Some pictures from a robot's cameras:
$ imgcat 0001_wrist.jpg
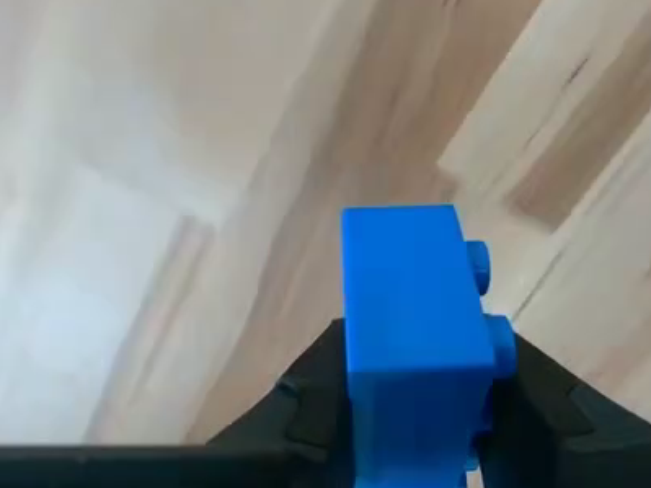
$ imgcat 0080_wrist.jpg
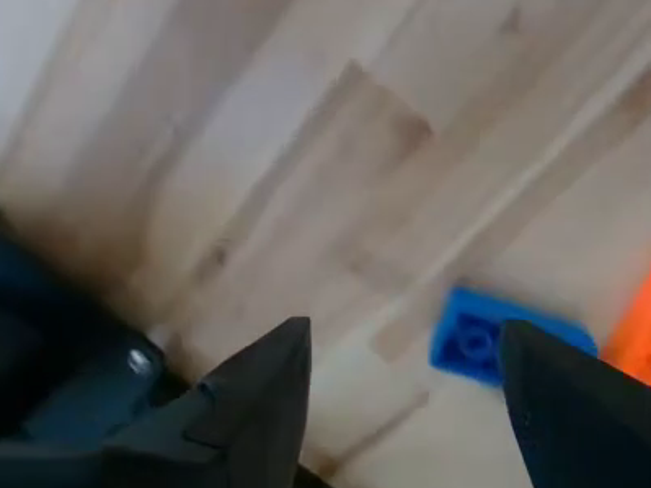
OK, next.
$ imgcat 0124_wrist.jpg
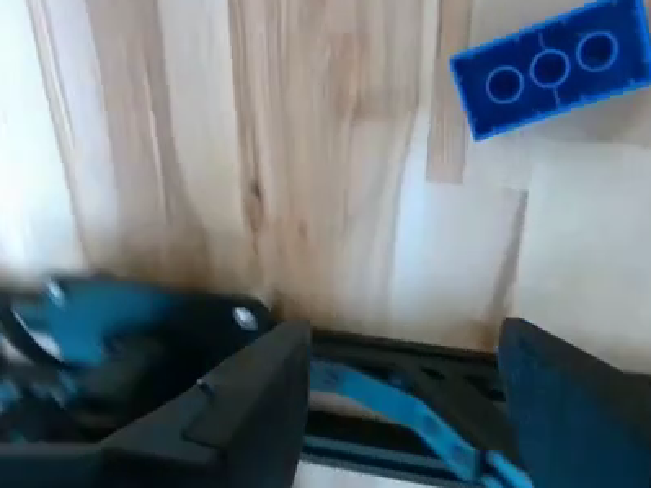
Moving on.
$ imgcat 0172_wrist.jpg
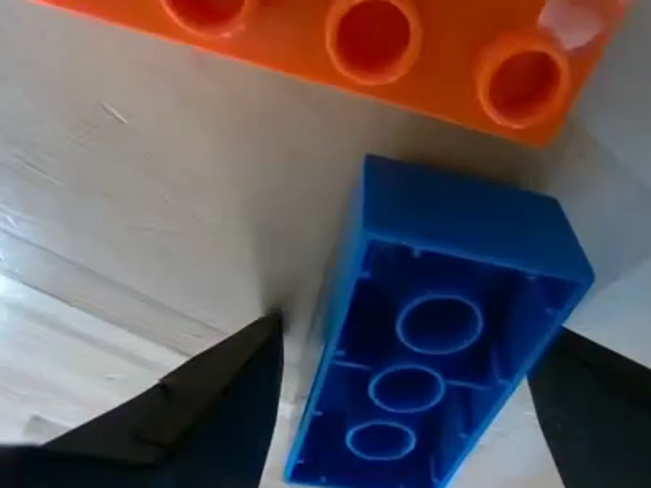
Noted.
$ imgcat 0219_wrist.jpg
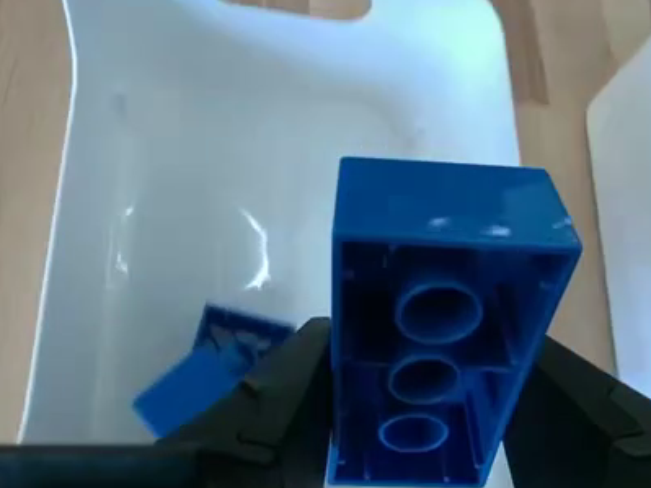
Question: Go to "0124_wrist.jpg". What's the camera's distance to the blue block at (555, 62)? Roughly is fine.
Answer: approx. 18 cm

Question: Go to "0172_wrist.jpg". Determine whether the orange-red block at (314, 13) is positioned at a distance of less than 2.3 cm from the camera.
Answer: no

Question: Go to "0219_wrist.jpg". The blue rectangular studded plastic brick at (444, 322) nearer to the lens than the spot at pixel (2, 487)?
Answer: no

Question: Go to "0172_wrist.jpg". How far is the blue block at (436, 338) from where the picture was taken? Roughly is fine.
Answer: approx. 8 cm

